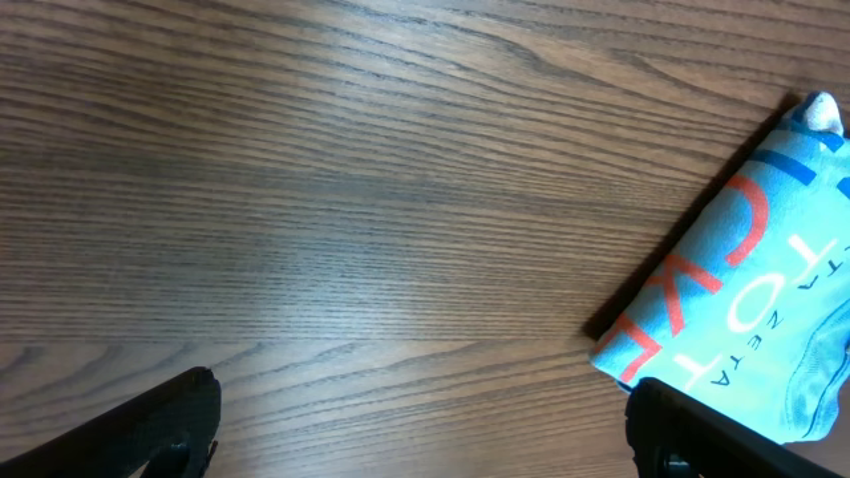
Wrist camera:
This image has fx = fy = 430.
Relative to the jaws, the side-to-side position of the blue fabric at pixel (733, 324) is 174mm right.
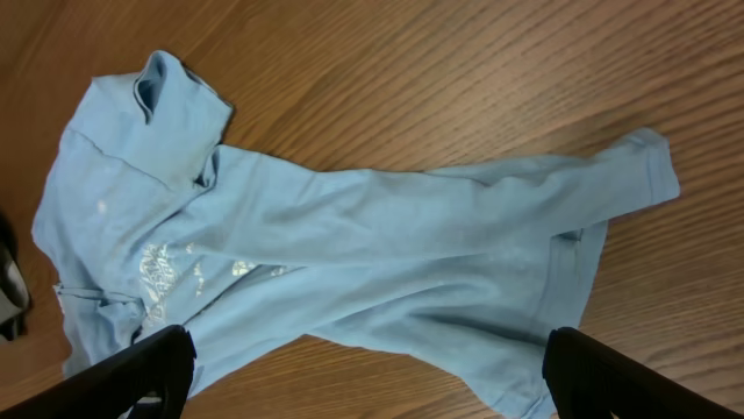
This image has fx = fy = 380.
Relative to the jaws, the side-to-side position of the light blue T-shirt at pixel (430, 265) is 46mm right.
